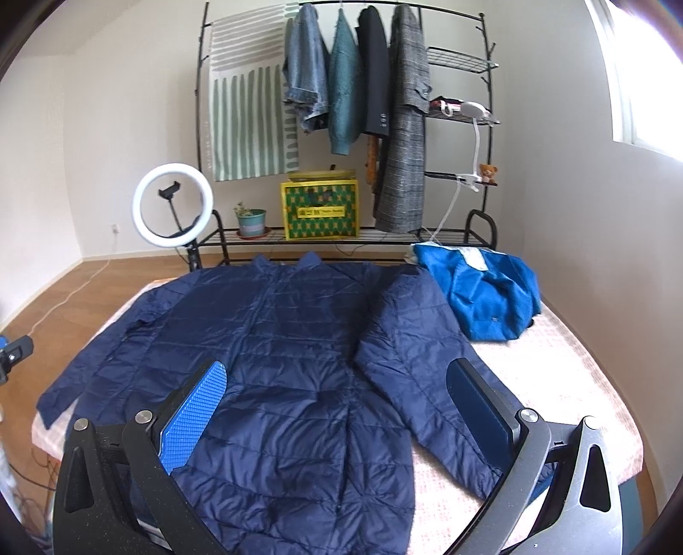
(1) Turning the picture 90 degrees clockwise into portrait, which half would hold the crumpled bright blue fleece garment seen at (487, 295), the bottom or top?
Solution: bottom
(2) To remove the part of the black metal clothes rack seen at (490, 144) from the shot by discarding one half, left or right, which half goes?
Solution: right
